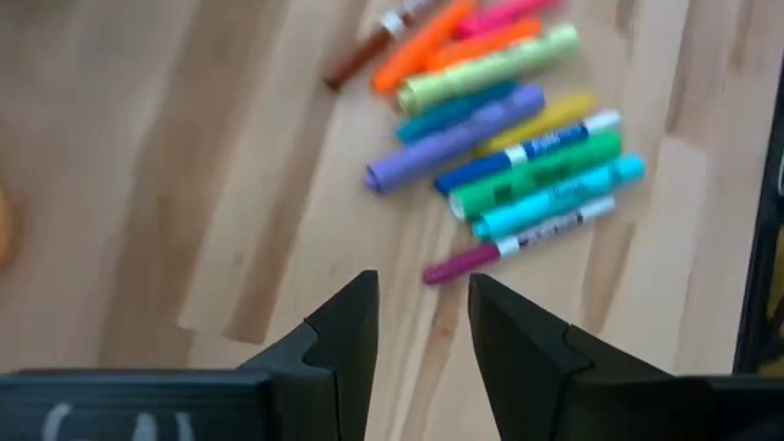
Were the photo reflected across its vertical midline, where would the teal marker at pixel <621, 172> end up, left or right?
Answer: left
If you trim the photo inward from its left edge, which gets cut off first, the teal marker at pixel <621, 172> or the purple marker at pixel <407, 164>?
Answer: the purple marker
